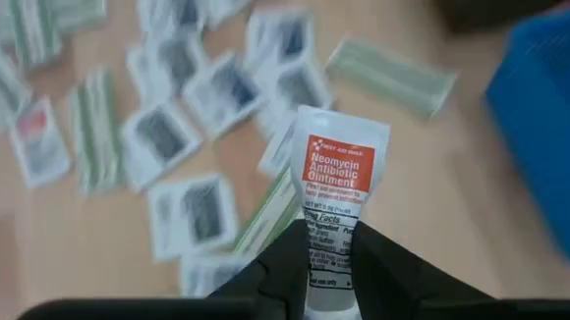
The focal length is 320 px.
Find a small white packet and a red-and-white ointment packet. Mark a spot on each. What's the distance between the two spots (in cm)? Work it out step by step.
Small white packet: at (161, 138), depth ≈ 22.4 cm
Red-and-white ointment packet: at (340, 141), depth ≈ 9.9 cm
Gap across the image ≈ 11.0 cm
Depth gap = 22.4 - 9.9 = 12.5 cm
Total distance = √(gap across the image² + depth gap²) = √(11.0² + 12.5²) = 16.7 cm
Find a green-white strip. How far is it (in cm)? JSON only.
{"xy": [93, 108], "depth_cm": 22.9}
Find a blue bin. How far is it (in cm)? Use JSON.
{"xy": [549, 91], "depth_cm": 16.5}
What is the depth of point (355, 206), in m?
0.102
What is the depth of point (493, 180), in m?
0.216
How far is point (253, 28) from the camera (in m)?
0.249
